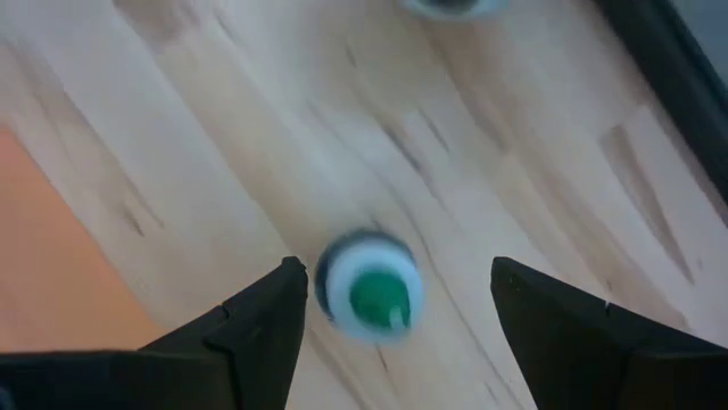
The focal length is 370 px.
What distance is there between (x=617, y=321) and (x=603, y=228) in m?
0.17

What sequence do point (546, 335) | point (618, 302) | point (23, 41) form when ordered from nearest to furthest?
point (546, 335)
point (23, 41)
point (618, 302)

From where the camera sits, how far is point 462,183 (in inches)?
8.03

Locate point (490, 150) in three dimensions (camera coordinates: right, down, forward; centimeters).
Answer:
(7.0, -3.2, 20.6)

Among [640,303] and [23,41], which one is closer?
[23,41]

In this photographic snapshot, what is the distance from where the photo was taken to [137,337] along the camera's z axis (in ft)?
0.60

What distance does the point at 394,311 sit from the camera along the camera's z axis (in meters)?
0.10

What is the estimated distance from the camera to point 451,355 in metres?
0.20

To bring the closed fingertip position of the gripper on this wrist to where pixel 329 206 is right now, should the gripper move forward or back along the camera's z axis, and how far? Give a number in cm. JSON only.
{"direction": "forward", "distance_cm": 8.6}

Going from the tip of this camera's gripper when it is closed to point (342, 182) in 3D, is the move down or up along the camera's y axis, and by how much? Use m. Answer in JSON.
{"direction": "up", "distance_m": 0.032}

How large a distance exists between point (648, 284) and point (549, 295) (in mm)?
189

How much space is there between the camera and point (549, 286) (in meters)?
0.08

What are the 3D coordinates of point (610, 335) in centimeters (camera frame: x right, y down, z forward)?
(4.2, 2.2, 6.2)

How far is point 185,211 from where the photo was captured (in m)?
0.19

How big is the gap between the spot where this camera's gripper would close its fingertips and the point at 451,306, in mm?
105

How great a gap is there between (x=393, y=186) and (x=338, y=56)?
75mm

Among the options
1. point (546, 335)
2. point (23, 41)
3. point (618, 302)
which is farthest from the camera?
point (618, 302)

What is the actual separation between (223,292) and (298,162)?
77 mm

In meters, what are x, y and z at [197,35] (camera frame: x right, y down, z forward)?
(-0.087, -0.089, 0.189)

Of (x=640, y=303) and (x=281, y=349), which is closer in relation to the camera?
(x=281, y=349)

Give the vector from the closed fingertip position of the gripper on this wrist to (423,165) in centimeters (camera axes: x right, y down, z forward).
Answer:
(2.1, -4.1, 9.2)

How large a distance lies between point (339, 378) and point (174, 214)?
0.12 metres

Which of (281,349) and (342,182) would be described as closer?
(281,349)

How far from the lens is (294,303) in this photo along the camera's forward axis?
90mm

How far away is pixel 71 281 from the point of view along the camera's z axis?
0.588 feet

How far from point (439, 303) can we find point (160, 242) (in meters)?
0.15

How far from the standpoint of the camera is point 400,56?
20.1 centimetres
